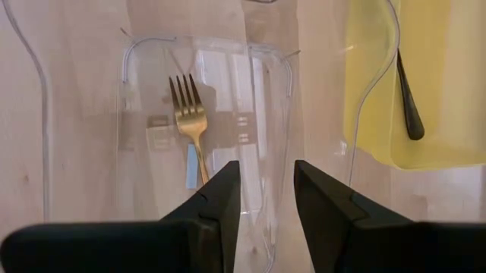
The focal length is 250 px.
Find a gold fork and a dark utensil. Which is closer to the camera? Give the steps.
Gold fork: at (191, 120), depth ≈ 20.4 cm
Dark utensil: at (415, 130), depth ≈ 25.0 cm
Compare the depths: 20.4 < 25.0
Closer to the camera: gold fork
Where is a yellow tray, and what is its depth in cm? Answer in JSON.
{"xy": [443, 37], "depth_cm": 24.6}
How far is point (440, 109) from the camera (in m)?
0.256
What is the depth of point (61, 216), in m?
0.201
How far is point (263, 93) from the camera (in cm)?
22.0
